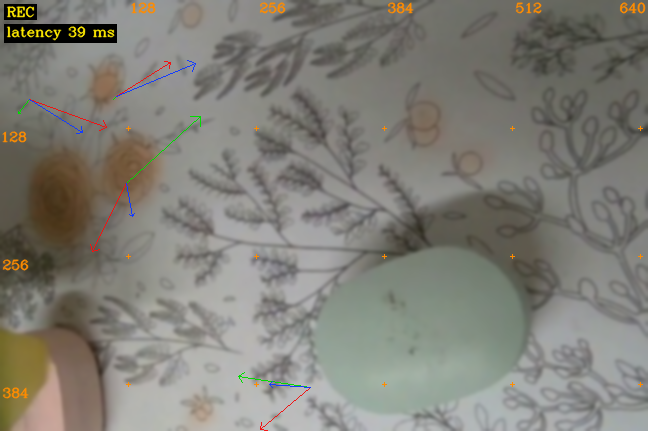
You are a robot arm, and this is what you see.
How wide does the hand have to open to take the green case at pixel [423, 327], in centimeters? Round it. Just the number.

4

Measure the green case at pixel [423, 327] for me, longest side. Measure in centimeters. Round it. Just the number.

6

